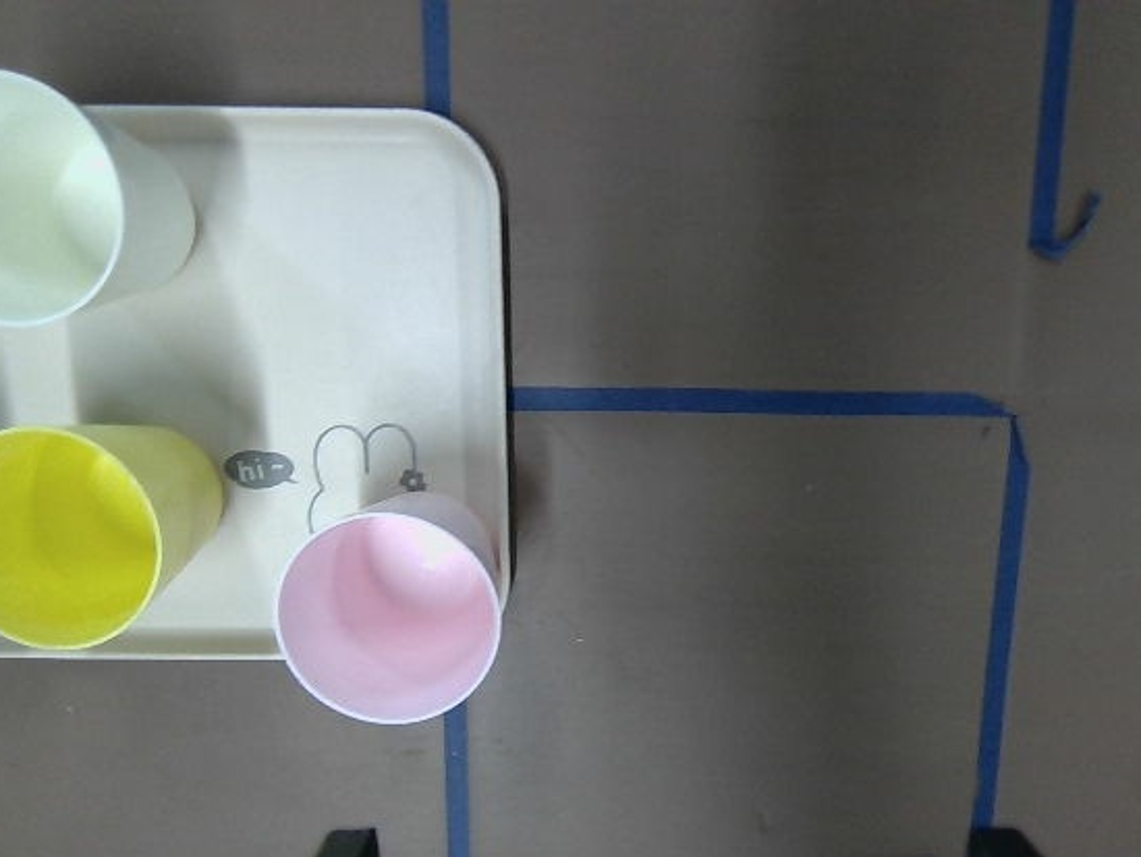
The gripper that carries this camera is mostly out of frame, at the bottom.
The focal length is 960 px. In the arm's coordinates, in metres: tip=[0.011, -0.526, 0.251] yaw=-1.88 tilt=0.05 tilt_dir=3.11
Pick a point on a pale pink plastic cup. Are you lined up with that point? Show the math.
Pale pink plastic cup: at (386, 621)
Where the gripper would land: (631, 538)
Offset right in the image: about -0.102 m
Offset up in the image: about -0.029 m
Image right, in the arm's axes = (cos(yaw), sin(yaw)) = (cos(-1.88), sin(-1.88)) = (-0.304, -0.953)
Image up, in the arm's axes = (-sin(yaw), cos(yaw)) = (0.953, -0.304)
Move = offset right * image right + offset up * image up = -0.102 * (-0.304, -0.953) + (-0.029) * (0.953, -0.304) = (0.003, 0.106) m
Goal = tip + move = (0.011, -0.526) + (0.003, 0.106) = (0.014, -0.420) m
Distance to move = sqrt(0.003^2 + 0.106^2) = 0.106 m
Lined up (within 0.02 m)? 0.106 >= 0.02, so no
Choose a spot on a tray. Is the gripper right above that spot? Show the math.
Tray: at (337, 299)
Where the gripper would land: (631, 538)
Offset right in the image: about -0.116 m
Offset up in the image: about 0.103 m
Image right, in the arm's axes = (cos(yaw), sin(yaw)) = (cos(-1.88), sin(-1.88)) = (-0.304, -0.953)
Image up, in the arm's axes = (-sin(yaw), cos(yaw)) = (0.953, -0.304)
Move = offset right * image right + offset up * image up = -0.116 * (-0.304, -0.953) + 0.103 * (0.953, -0.304) = (0.133, 0.079) m
Goal = tip + move = (0.011, -0.526) + (0.133, 0.079) = (0.144, -0.447) m
Distance to move = sqrt(0.133^2 + 0.079^2) = 0.155 m
Lined up (within 0.02 m)? 0.155 >= 0.02, so no
